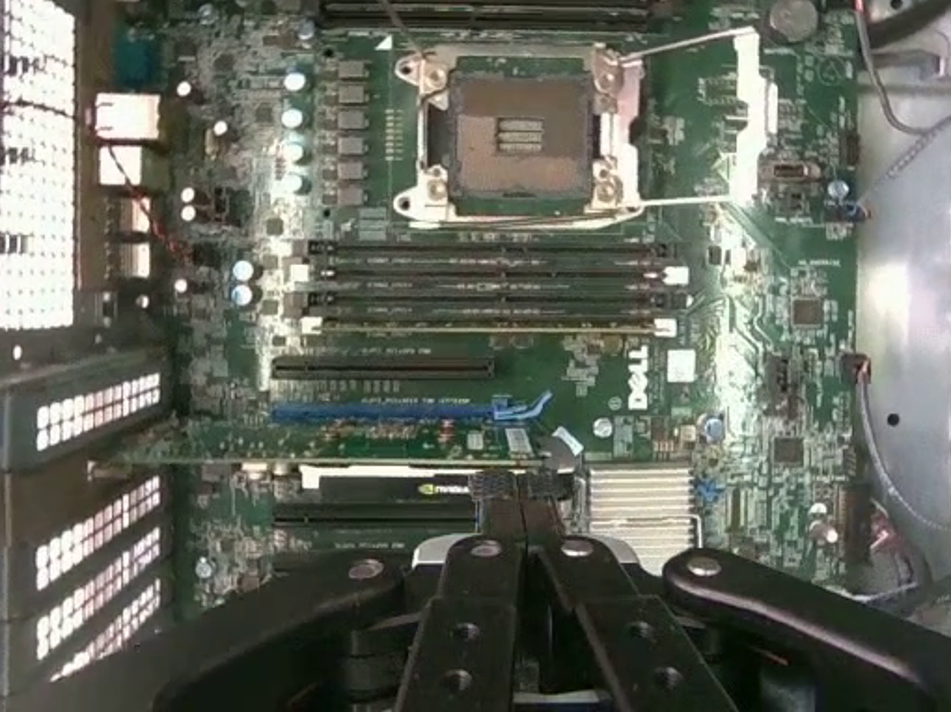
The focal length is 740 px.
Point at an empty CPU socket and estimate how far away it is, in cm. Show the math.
Pixel: (517, 133)
Edges: (420, 136), (629, 136)
Size in the image = 629 - 420 = 209 px
Actual size ≈ 8.5 cm
Distance from the camera = focal length * actual size / size in the image = 740 * 8.5 / 209 = 30.1 cm
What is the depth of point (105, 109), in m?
0.272
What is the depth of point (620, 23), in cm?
30.1
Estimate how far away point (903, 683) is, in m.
0.078
